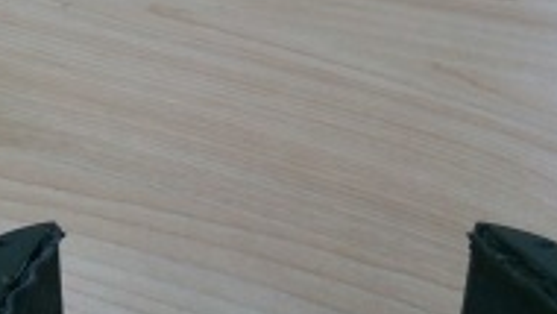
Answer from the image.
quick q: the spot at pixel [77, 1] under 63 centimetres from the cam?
Yes
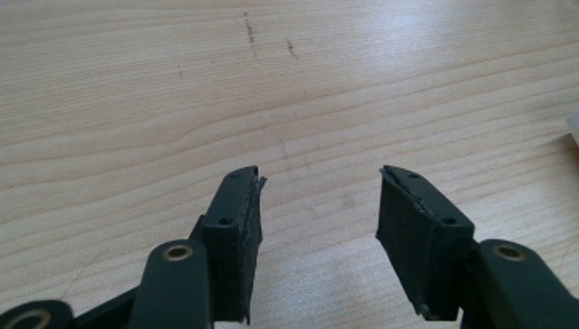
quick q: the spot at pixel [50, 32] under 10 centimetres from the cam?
No
